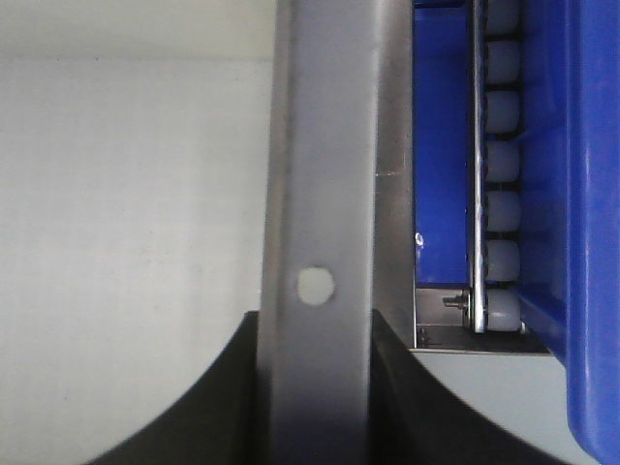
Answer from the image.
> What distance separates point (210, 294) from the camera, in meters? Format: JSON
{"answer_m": 0.293}
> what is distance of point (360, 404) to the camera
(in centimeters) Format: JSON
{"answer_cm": 7.5}
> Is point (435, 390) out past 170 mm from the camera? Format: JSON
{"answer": false}
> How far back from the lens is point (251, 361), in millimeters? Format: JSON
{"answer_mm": 89}
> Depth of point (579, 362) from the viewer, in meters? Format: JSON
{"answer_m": 0.187}
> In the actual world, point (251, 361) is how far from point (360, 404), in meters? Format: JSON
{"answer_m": 0.024}
